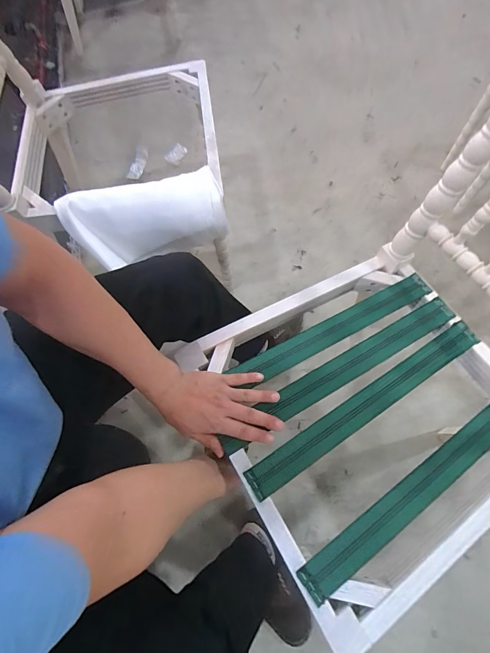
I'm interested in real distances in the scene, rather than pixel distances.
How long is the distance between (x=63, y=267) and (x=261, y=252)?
842 millimetres

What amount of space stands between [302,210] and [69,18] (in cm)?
140.3

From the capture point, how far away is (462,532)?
18.17 inches

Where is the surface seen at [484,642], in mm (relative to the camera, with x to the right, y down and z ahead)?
(527, 696, 729)

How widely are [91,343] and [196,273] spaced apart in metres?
0.238

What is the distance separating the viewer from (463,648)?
730mm

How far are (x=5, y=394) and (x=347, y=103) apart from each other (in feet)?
5.344

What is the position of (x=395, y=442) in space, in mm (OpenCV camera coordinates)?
(408, 315, 898)

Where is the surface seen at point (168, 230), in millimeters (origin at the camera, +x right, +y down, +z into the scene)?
(-166, -207, 713)

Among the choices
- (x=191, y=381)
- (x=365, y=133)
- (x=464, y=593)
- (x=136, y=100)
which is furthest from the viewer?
(x=136, y=100)

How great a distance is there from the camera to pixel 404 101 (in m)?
1.424

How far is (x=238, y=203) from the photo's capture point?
1232 mm

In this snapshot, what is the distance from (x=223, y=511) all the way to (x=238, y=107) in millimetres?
1546

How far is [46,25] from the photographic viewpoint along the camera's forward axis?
192.3 centimetres

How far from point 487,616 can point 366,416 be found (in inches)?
26.03

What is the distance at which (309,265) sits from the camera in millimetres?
1120

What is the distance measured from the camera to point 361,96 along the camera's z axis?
144.8 cm

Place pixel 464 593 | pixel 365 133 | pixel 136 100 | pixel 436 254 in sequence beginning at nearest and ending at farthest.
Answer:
pixel 464 593 < pixel 436 254 < pixel 365 133 < pixel 136 100

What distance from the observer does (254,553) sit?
2.225 feet

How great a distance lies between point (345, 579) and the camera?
0.437m

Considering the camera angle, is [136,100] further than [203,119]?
Yes

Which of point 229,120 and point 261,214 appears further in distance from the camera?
point 229,120

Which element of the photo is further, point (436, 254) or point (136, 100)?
point (136, 100)
